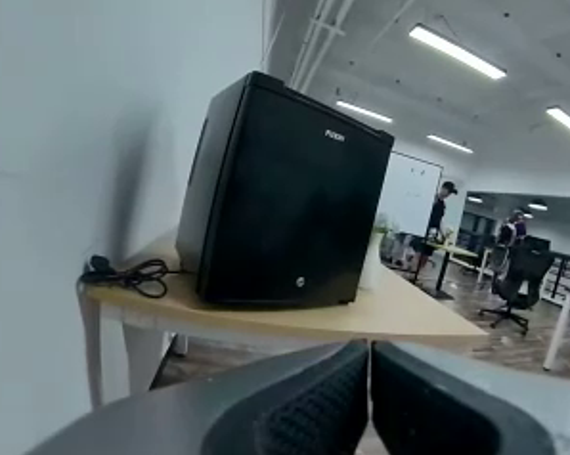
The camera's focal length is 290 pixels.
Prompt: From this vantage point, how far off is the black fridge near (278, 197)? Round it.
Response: Around 2 feet

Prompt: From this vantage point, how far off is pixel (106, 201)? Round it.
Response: Around 2 feet

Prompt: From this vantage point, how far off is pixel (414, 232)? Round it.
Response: Around 11 feet

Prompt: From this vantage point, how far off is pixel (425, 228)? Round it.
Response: Around 11 feet

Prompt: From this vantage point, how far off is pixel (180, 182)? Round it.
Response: Around 4 feet

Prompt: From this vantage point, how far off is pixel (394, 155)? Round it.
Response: Around 10 feet

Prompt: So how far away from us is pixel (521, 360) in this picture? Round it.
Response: Around 7 feet

